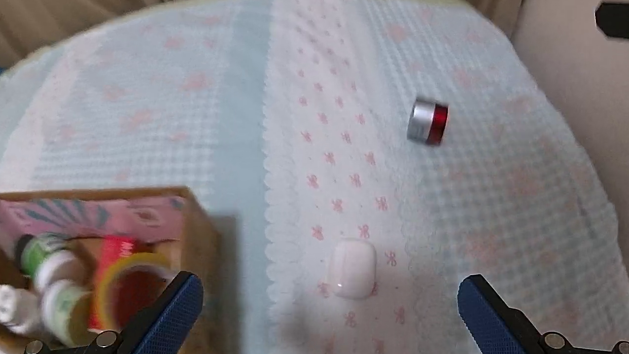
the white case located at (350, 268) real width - 0.050m
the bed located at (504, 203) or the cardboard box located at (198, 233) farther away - The bed
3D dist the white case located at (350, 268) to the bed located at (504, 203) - 0.220m
